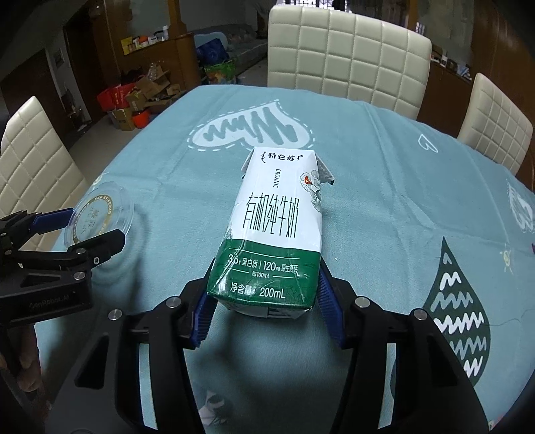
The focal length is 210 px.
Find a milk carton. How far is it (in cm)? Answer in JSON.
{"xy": [279, 230], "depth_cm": 9.5}
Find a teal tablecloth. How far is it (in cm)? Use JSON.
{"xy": [385, 187], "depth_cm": 19.6}
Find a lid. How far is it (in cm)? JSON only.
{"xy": [100, 214], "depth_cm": 13.4}
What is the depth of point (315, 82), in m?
0.406
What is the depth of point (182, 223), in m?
0.174
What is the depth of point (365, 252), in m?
0.154
